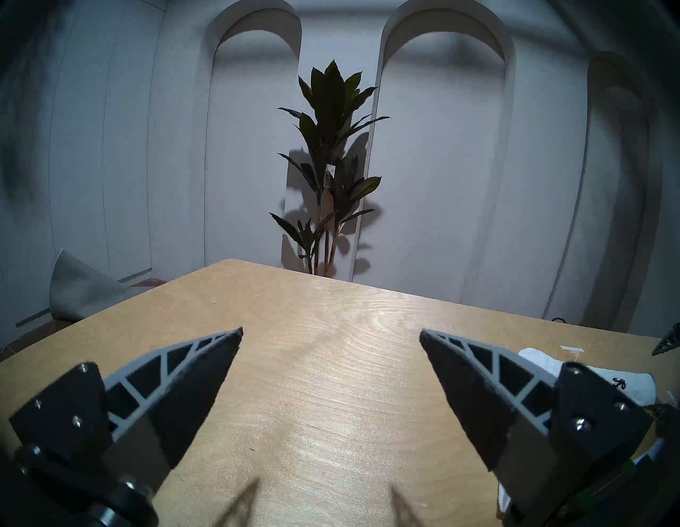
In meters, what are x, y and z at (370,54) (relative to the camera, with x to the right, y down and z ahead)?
(0.204, -1.203, 1.353)

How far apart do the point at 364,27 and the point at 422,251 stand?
56.77 inches

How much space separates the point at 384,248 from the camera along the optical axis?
71.65 inches

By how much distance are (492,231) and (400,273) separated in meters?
0.651

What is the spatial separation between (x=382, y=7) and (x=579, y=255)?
2.026 metres

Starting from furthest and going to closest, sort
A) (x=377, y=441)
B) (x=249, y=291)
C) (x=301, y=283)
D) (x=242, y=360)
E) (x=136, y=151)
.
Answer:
(x=136, y=151) > (x=301, y=283) > (x=249, y=291) > (x=242, y=360) > (x=377, y=441)

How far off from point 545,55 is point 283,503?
2095 millimetres

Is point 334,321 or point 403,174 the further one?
point 403,174

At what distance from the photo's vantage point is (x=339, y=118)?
50.58 inches

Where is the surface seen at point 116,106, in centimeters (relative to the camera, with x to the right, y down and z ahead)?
(-150.8, -107.4, 144.2)

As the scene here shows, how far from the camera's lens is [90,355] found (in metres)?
0.224

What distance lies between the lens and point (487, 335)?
37.0 cm

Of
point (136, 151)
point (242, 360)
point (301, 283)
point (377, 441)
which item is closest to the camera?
point (377, 441)

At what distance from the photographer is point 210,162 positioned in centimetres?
193.8

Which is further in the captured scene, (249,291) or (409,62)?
(409,62)

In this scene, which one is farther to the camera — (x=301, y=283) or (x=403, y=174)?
(x=403, y=174)

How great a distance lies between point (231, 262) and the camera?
55.0cm

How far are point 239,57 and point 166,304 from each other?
2105mm

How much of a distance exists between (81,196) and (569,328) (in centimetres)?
235.8

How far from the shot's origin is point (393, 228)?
69.80 inches

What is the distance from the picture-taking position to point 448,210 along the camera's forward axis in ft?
5.428

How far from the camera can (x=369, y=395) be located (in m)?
0.241

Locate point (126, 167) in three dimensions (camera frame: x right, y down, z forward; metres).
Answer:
(-1.536, -0.697, 1.676)
